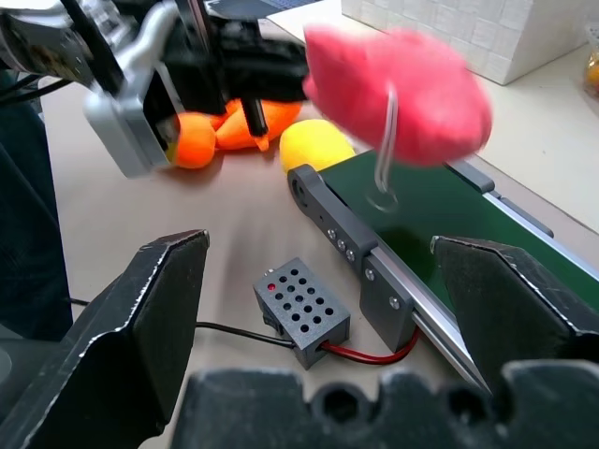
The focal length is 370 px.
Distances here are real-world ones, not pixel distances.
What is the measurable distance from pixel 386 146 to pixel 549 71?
1.480 ft

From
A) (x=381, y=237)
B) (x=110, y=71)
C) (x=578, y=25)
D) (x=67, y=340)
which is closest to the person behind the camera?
(x=67, y=340)

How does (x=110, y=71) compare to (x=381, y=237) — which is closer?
(x=110, y=71)

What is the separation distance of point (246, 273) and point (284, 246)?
4.0cm

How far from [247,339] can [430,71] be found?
19.7cm

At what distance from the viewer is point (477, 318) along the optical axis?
0.269 feet

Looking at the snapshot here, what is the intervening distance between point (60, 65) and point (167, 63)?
11.6 centimetres

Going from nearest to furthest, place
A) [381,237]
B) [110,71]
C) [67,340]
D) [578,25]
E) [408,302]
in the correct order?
[67,340] < [110,71] < [408,302] < [381,237] < [578,25]

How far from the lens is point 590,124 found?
39.4cm

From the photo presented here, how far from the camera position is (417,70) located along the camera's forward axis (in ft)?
0.55

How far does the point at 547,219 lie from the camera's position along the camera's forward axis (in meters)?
0.30

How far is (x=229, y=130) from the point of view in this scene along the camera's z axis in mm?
381

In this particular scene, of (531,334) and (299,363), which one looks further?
(299,363)

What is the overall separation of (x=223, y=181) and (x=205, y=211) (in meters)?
0.04

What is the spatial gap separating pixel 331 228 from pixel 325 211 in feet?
0.04

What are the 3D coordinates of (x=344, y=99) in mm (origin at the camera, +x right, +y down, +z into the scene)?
(25, -60, 177)

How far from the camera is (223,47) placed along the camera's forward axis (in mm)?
203

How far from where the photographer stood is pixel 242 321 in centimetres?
26.4

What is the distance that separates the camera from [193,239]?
86 mm

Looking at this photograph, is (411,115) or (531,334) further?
(411,115)

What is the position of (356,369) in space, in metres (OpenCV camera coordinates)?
(0.040, 0.093, 0.236)

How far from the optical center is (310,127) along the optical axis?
1.145 feet

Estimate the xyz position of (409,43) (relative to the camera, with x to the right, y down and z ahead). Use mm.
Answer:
(54, -85, 172)
